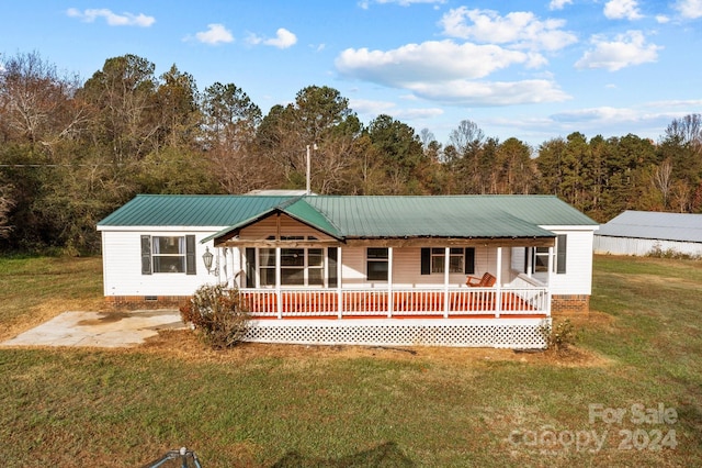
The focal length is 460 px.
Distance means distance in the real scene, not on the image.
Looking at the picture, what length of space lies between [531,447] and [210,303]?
24.6 feet

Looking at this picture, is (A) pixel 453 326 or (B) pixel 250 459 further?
(A) pixel 453 326

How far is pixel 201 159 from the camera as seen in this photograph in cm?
3061

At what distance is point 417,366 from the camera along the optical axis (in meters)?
10.2

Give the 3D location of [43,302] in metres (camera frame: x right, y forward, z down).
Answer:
(-10.33, 15.34, 2.30)

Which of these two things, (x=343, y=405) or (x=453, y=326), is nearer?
(x=343, y=405)

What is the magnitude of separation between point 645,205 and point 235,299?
155 feet

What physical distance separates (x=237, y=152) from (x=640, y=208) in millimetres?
39587

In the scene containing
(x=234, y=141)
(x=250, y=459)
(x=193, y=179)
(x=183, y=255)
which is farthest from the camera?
(x=234, y=141)

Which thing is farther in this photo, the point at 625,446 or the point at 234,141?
the point at 234,141

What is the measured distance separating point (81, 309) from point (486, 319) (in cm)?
1233

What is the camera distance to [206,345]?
36.2 ft

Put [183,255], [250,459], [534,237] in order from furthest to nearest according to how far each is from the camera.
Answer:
[183,255]
[534,237]
[250,459]

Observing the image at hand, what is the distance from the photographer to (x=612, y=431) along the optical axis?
746 cm

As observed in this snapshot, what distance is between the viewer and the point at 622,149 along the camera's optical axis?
49.2m

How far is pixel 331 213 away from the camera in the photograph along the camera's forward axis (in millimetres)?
13984

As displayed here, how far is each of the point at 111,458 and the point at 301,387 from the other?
3.46 metres

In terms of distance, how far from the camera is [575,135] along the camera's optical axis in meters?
60.1

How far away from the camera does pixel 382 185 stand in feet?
133

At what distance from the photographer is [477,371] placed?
32.6ft

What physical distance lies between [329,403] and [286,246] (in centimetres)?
445

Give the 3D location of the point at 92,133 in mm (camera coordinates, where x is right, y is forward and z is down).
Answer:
(-19742, 34938, -7670)

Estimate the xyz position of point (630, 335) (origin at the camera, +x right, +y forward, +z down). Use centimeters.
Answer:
(779, 1276, 283)
